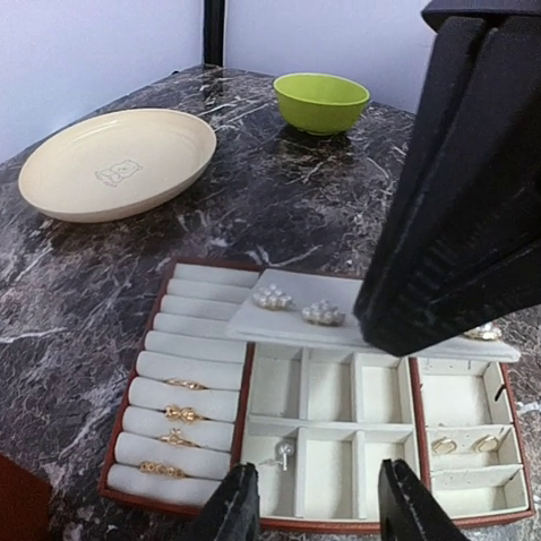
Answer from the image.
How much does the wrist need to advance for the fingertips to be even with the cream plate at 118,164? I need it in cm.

30.0 centimetres

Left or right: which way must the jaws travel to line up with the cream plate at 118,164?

left

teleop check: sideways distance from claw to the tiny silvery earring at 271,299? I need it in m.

0.016 metres to the left

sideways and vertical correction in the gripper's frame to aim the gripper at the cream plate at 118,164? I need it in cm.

19.9 centimetres to the left / 4.5 centimetres up

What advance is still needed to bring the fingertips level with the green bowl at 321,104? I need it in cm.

35.9 centimetres

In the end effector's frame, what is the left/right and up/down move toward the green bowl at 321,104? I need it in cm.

0.7 centimetres to the right / 9.4 centimetres up

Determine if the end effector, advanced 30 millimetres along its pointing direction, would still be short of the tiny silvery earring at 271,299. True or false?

true

